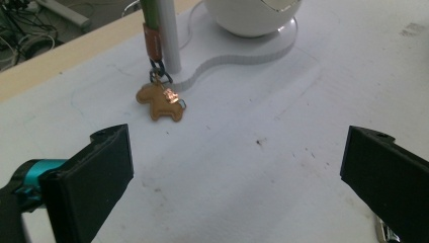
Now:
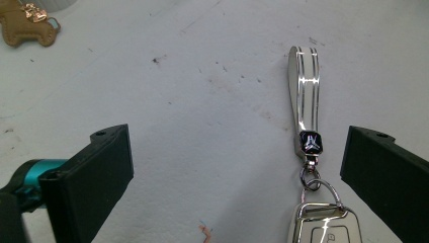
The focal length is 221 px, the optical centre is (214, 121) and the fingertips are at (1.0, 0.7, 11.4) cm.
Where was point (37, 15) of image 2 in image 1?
[173, 98]
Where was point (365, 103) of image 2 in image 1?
out of view
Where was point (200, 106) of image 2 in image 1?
[297, 187]
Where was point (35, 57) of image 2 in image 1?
[170, 130]
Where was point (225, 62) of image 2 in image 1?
[312, 149]
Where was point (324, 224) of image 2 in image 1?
out of view
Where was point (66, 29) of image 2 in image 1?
[189, 108]
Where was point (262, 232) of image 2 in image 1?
out of view
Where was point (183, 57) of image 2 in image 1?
[279, 141]
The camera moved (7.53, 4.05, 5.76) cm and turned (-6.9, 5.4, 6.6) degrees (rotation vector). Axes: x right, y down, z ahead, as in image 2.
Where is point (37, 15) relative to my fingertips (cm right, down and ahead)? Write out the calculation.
Match in image 1: (173, 98)
Lens distortion: small
Without the rotation = (173, 98) rotated by (6.9, -5.4, -6.6) degrees = (146, 76)
Shift in x = 146 − 37 = 109 px
Pixels from centre = 146 − 214 = -68 px
Depth = (focal length × move right − pixels from centre × move ahead) ÷ shift = (221 × 7.53 − (-68) × 5.76) ÷ 109 = (1664.13 − (-391.68)) ÷ 109 = 2055.81 ÷ 109 = 18.9 cm
Right of the camera ≈ -15.3 cm
Down from the camera ≈ -9.1 cm
From the fingertips = (right, down, depth) − fingertips = (-15.3, -9.1, 18.9) − (1.0, 0.7, 11.4) = (-16.3, -9.8, 7.5) cm
Is that point where the fingertips would close? no
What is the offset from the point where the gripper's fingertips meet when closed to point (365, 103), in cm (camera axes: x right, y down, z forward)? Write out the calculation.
Match in image 1: out of view, so can't triangulate
Depth by eye ≈ 17.8 cm
Right of the camera = (x − centre x) × depth ÷ focal length = (365 − 214) × 17.8 ÷ 221 = 12.2 cm
Down from the camera = (y − centre y) × depth ÷ focal length = (103 − 121) × 17.8 ÷ 221 = -1.4 cm
From the fingertips = (right, down, depth) − fingertips = (12.2, -1.4, 17.8) − (1.0, 0.7, 11.4) = (11.2, -2.1, 6.4) cm
Is that point where the fingertips would close? no
